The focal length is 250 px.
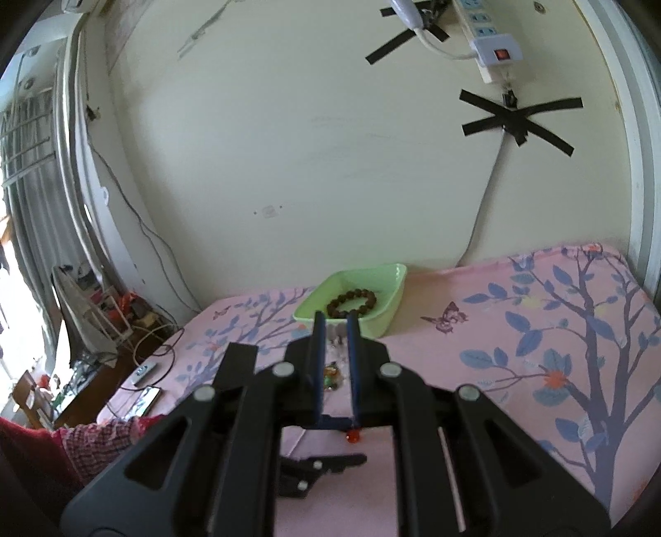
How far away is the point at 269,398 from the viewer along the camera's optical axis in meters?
0.065

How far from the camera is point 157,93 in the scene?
0.496 meters

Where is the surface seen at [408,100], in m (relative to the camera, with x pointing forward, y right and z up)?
(0.329, 0.116, 0.251)

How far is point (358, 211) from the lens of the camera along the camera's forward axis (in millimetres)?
464

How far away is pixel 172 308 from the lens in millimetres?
826

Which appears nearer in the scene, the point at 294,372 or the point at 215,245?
the point at 294,372

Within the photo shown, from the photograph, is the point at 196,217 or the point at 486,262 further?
the point at 196,217

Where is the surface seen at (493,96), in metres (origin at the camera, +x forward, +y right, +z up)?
(0.267, 0.239, 0.248)

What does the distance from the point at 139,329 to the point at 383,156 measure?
99.4 centimetres

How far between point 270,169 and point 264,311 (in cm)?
34.3

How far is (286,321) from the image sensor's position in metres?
0.532

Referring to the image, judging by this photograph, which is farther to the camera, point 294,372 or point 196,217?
point 196,217

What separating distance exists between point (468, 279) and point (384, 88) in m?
0.355

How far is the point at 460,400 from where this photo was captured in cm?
6.1

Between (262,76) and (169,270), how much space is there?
769mm

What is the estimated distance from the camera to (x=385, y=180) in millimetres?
415

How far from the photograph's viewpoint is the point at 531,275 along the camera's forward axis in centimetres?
33.4
